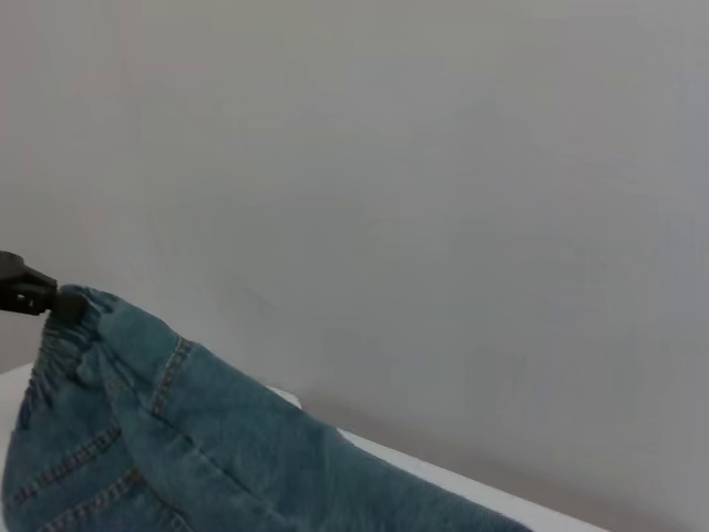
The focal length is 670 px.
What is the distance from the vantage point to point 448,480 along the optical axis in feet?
1.706

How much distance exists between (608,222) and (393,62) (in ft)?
0.601

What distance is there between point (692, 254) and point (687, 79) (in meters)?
0.096

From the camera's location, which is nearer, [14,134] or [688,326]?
[688,326]

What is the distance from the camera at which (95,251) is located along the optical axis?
2.719 feet

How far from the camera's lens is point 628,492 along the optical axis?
0.456m

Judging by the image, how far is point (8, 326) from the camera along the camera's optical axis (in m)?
1.054

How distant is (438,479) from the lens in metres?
0.523

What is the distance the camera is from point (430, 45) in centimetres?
44.9

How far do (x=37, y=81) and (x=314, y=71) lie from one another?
43.8cm

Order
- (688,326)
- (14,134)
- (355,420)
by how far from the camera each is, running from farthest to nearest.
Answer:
1. (14,134)
2. (355,420)
3. (688,326)

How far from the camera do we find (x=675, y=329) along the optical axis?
40.1cm

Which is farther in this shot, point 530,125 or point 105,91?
point 105,91

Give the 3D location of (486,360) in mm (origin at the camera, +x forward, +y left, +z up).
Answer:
(499, -93, -69)

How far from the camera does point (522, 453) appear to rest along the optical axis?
0.504m

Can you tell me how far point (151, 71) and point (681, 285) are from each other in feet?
1.649

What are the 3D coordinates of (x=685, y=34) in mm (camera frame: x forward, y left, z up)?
(352, -168, 121)

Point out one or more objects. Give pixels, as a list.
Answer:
- shorts (165, 443)
